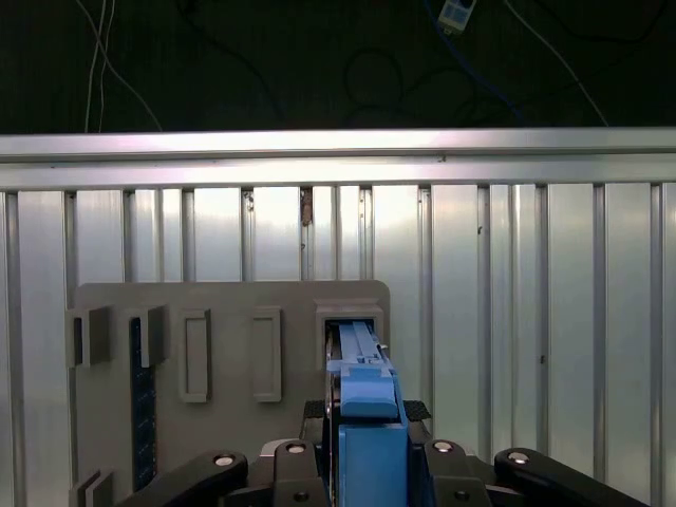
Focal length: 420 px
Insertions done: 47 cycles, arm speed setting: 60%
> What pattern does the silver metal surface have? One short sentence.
It has parallel grooves running up and down the image.
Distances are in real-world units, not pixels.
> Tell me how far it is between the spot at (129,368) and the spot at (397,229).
18.8 centimeters
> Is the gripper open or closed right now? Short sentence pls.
The gripper is closed on a blue part.
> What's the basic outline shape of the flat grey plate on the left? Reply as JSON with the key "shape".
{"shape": "rounded rectangle"}
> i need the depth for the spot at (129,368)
24.6 centimeters
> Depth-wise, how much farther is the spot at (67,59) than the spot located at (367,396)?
96.5 centimeters
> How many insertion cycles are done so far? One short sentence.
47 insertion cycles are done so far.
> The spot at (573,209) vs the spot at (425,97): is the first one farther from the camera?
no
